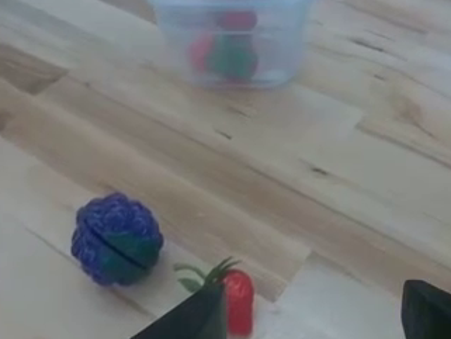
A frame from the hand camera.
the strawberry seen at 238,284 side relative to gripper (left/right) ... left
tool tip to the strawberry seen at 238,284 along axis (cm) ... 11.9
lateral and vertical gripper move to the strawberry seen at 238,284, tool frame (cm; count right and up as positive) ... (-2.9, -6.2)
